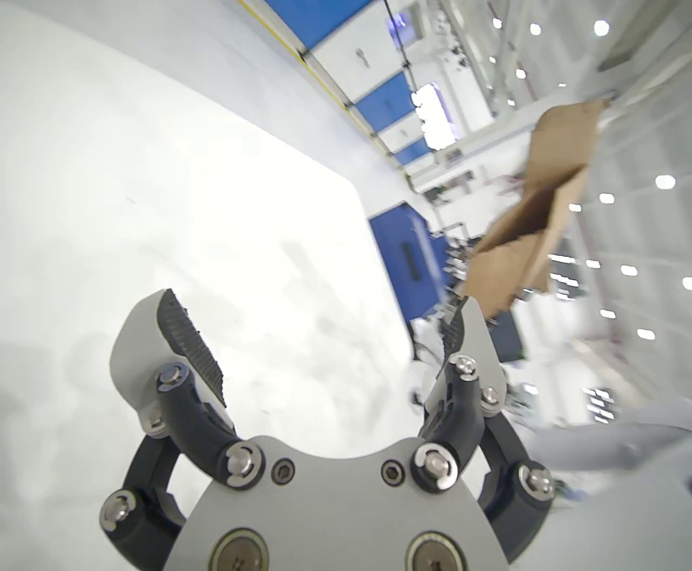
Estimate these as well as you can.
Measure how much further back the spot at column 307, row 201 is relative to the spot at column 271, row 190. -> ~3.9 inches
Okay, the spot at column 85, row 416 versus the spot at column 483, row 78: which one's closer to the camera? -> the spot at column 85, row 416
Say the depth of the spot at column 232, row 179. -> ~14.2 inches
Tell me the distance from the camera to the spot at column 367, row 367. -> ~21.1 inches
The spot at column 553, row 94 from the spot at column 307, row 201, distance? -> ~271.4 inches
